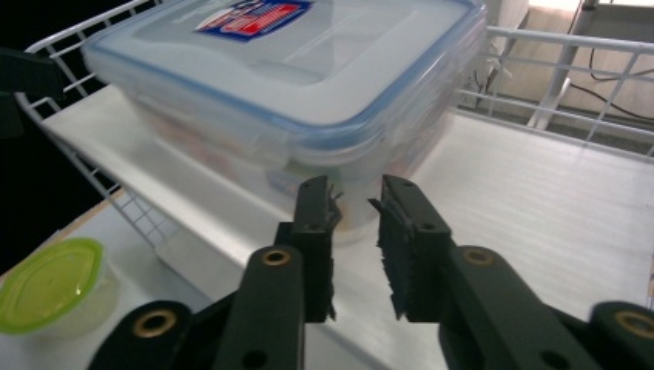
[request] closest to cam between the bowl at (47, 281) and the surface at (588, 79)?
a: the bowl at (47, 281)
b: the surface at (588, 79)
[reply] a
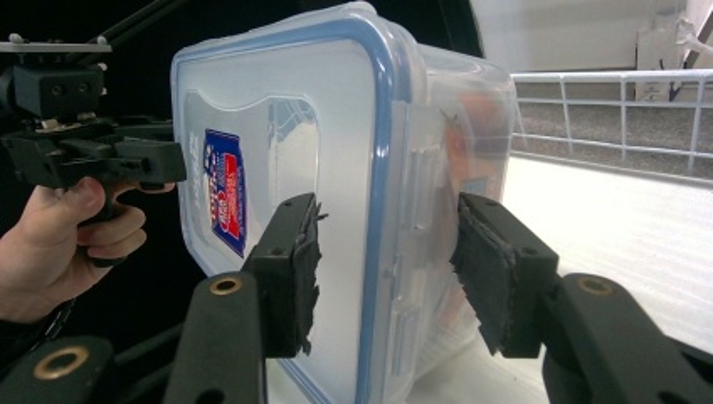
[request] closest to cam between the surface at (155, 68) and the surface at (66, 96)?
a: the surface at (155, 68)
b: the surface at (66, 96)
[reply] b
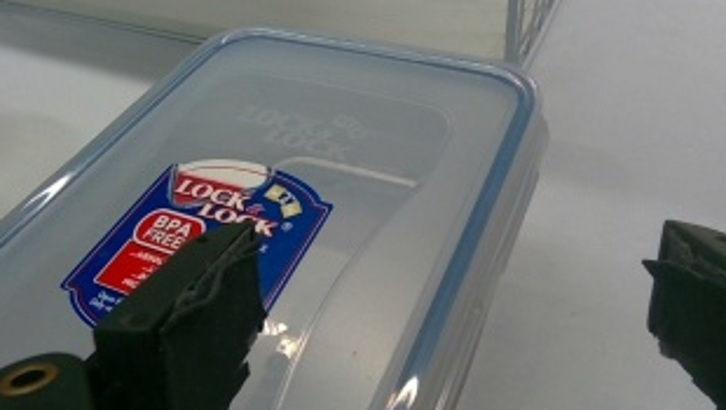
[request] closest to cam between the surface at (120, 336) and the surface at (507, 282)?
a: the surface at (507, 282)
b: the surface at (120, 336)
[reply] b
